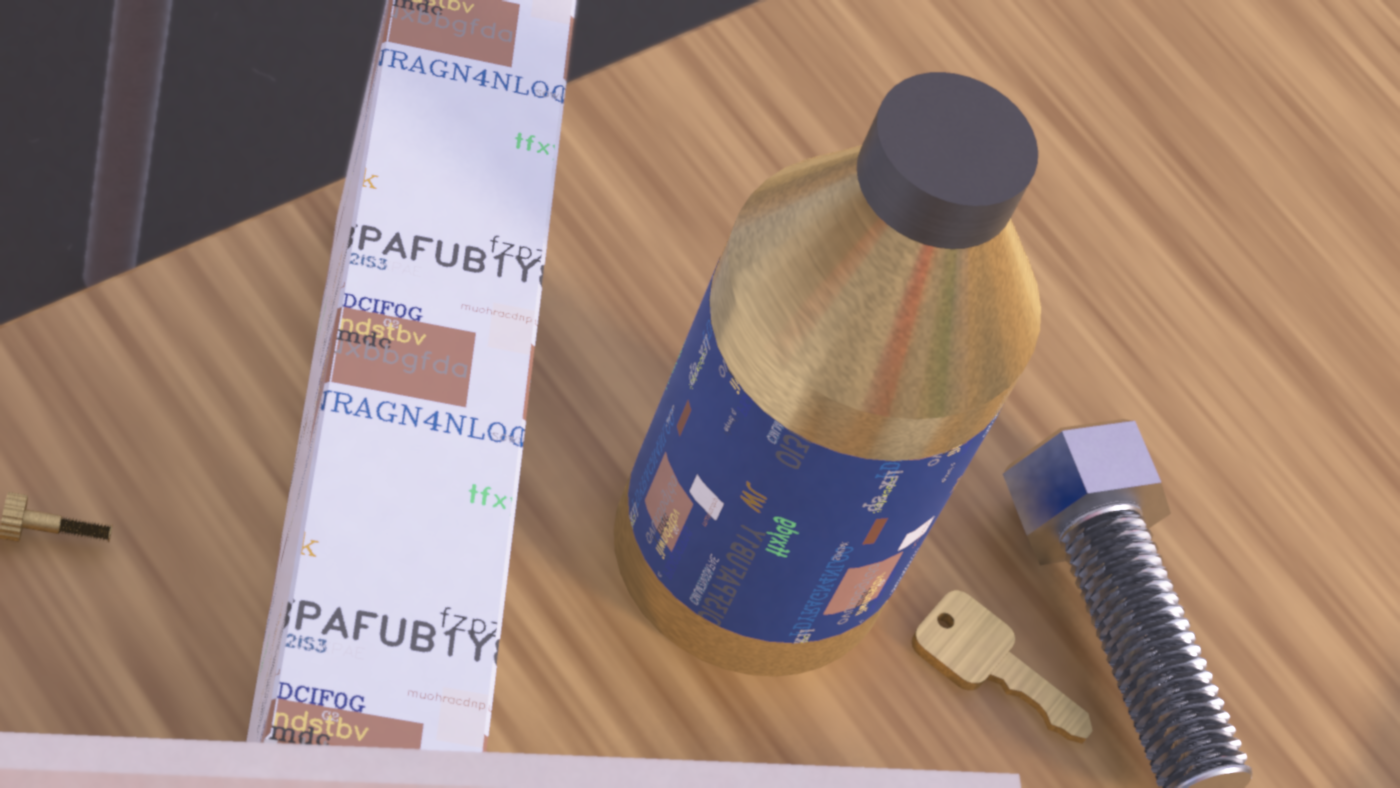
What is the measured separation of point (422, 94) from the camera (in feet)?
1.860

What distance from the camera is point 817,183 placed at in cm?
53.8

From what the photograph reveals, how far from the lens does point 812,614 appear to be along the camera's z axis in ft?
1.957

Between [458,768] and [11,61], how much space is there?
4.811 feet

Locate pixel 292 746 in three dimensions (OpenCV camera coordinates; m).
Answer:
(-0.047, 0.041, 0.339)

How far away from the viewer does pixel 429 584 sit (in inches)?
19.97

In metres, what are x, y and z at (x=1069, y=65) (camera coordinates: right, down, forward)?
(0.093, -0.083, 0.738)

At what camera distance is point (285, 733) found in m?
0.485

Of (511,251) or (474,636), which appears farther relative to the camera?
(511,251)

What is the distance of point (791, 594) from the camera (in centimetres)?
58.9

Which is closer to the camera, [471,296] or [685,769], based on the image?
[685,769]

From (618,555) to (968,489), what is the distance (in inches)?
3.39

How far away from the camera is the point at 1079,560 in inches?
24.95

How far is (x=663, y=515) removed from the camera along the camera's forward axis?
1.951ft

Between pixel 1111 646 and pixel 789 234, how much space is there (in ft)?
0.468

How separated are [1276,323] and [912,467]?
0.186 m
